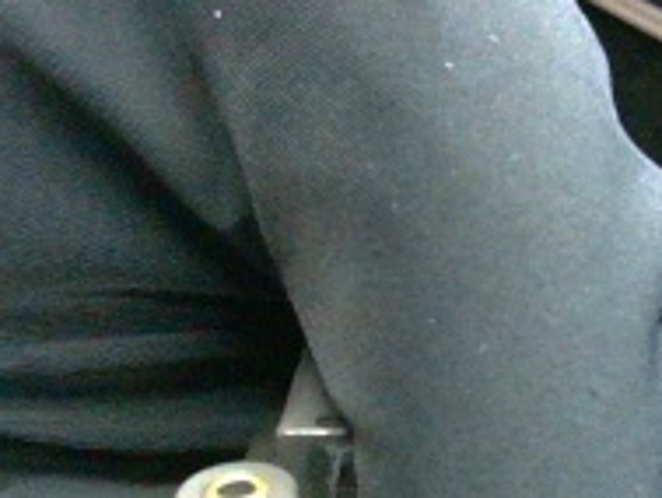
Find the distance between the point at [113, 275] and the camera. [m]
0.124 m
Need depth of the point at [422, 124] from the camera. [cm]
7.8 cm
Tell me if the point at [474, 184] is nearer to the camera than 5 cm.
no
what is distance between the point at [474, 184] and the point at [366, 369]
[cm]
2.2 cm
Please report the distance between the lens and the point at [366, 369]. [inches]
3.1 in
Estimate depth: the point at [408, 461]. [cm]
7.5 cm
